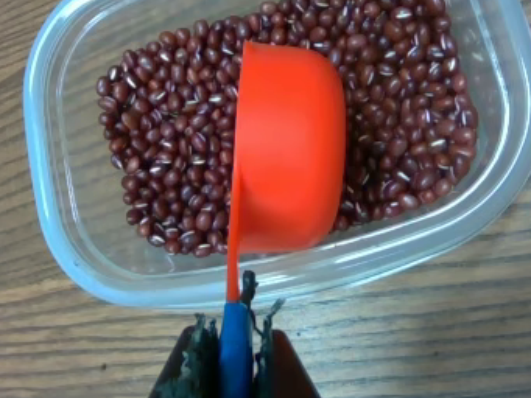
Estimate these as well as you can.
(1) By how much, and which way, is the orange scoop located at 291,101 off to the side of the gripper, in cm?
Solution: 1.1 cm to the right
(2) Is it an upward or downward move in the gripper's image to point at the orange scoop located at 291,101?
Solution: Up
(3) how far do the fingers have to go forward to get to the orange scoop located at 291,101
I need it in cm.
Solution: 6.2 cm
